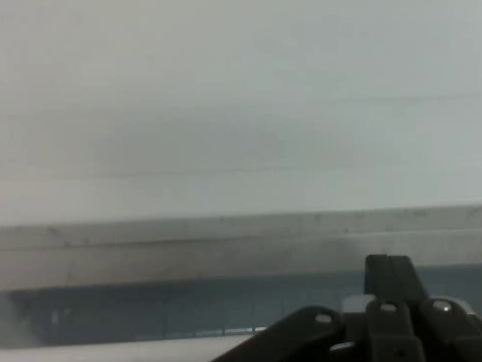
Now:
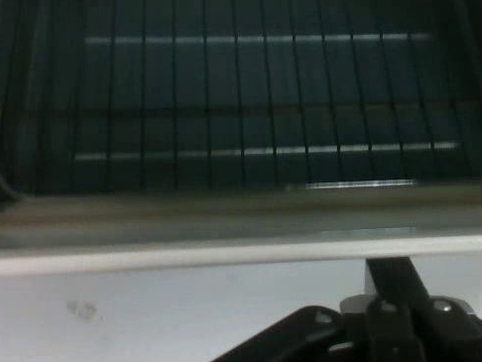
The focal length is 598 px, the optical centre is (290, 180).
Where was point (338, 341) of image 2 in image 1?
moved
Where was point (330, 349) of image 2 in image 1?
moved
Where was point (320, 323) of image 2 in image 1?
on the gripper
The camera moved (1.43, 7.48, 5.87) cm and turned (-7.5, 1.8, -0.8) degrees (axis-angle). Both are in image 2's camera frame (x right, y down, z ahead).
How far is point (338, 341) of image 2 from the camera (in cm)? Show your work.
In image 1: it moved, so can't triangulate
Depth by eye ≈ 12.8 cm
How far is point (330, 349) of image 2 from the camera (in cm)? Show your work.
In image 1: it moved, so can't triangulate
Depth by eye ≈ 12.7 cm
